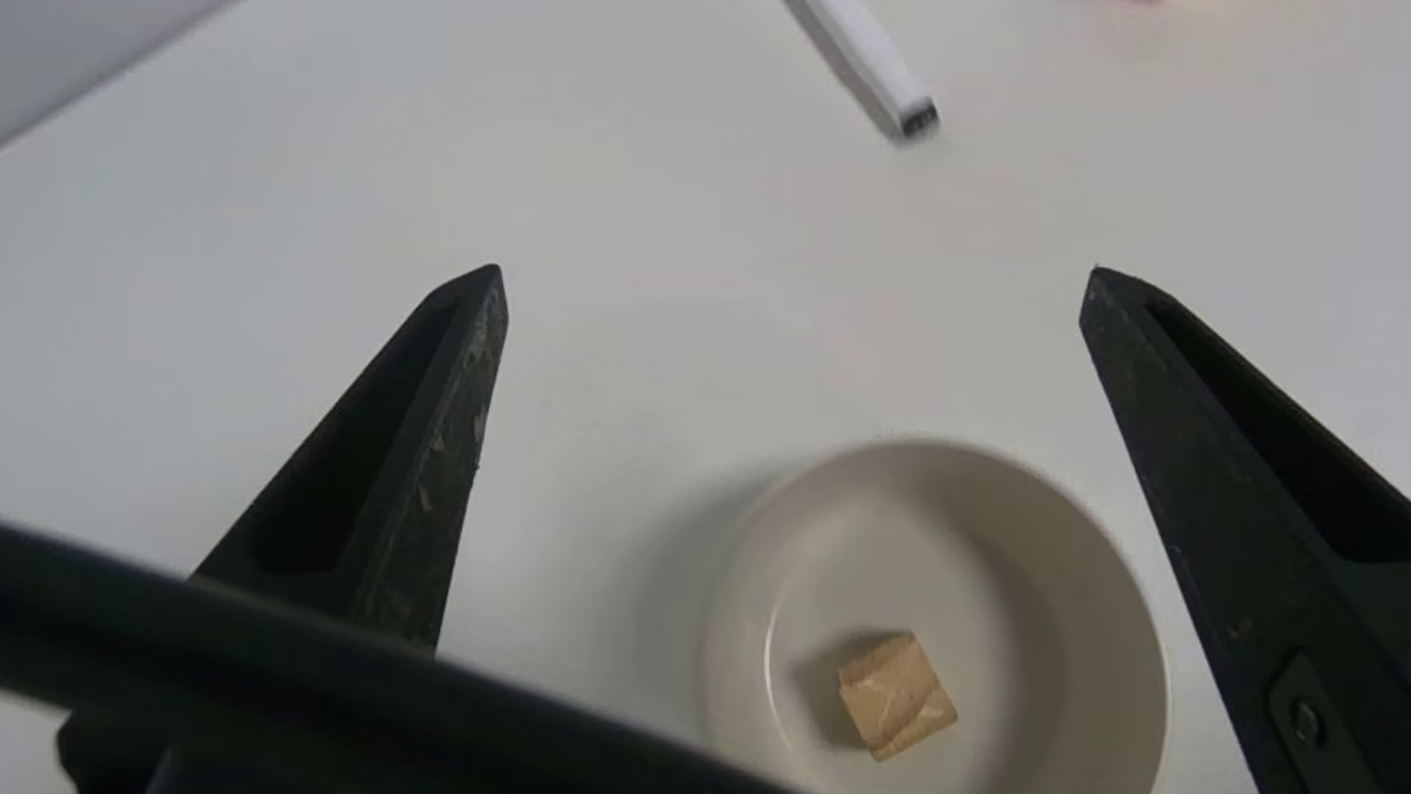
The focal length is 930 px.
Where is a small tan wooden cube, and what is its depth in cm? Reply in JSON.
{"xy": [895, 697], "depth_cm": 24.1}
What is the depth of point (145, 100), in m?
0.40
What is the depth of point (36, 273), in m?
0.38
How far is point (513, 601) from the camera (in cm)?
30.1
